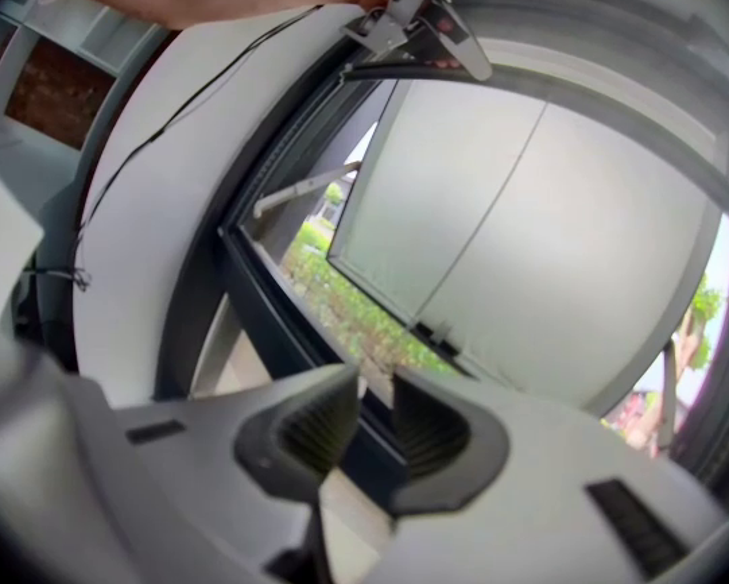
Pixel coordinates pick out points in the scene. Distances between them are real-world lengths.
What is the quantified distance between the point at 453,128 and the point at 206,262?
2.159ft

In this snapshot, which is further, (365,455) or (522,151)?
(522,151)

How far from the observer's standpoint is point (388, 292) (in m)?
0.544

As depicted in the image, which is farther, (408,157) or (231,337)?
(231,337)

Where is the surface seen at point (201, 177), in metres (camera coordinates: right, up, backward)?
(-0.335, 0.222, -0.307)

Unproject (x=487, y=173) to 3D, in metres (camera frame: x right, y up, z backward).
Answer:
(0.260, 0.246, -0.343)

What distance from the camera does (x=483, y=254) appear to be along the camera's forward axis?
1.260 ft

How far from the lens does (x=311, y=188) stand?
442mm

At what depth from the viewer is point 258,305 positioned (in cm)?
26.6

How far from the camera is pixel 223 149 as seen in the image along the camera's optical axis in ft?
0.988

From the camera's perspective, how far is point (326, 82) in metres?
0.289

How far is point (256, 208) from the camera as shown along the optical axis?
1.266 feet

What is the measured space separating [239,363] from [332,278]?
4.469 feet

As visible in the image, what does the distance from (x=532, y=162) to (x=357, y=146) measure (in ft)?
1.480

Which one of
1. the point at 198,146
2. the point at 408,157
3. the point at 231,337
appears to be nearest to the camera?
the point at 198,146

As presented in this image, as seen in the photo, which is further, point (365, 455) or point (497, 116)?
point (497, 116)

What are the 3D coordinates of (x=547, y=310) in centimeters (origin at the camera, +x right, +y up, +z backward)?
(36.1, -4.7, -32.0)

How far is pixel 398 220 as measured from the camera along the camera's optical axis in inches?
19.58

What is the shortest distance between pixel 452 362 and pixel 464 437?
15.92 inches

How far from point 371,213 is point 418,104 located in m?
0.332

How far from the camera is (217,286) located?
1.484 ft

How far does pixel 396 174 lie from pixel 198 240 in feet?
1.655

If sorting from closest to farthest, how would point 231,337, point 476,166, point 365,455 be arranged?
point 365,455 → point 476,166 → point 231,337
